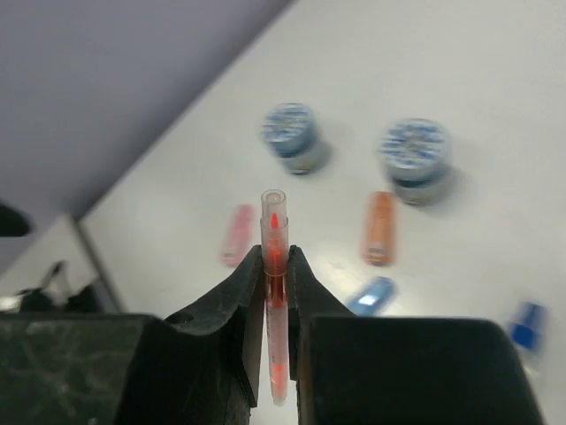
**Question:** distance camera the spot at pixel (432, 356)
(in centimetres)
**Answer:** ~3.1 cm

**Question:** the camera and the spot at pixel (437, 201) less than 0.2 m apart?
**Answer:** no

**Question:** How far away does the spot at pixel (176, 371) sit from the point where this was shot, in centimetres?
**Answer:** ~3.8 cm

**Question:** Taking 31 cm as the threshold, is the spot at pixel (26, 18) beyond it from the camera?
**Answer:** yes

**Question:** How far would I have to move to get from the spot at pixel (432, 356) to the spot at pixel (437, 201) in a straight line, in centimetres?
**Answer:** ~37.2 cm

